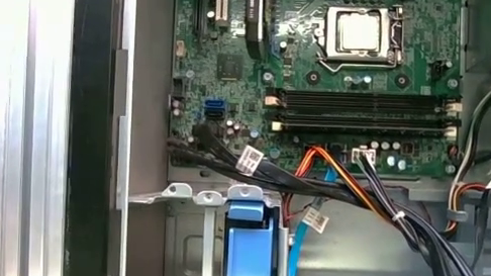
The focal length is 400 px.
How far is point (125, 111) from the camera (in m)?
0.188
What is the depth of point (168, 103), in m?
0.332
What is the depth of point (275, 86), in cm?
33.9
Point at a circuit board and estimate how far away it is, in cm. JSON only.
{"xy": [346, 66], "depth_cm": 33.8}
